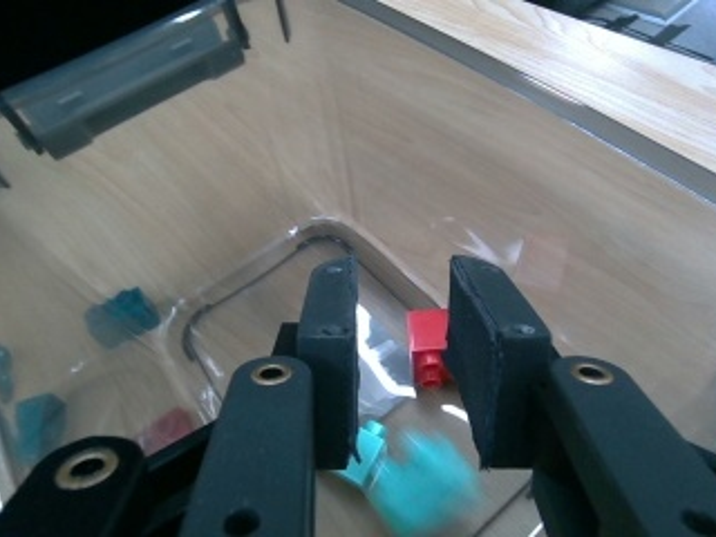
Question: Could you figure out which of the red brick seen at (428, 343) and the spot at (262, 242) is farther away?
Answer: the spot at (262, 242)

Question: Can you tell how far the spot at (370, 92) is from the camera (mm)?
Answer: 203 mm

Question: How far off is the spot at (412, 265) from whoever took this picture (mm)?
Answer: 258 mm

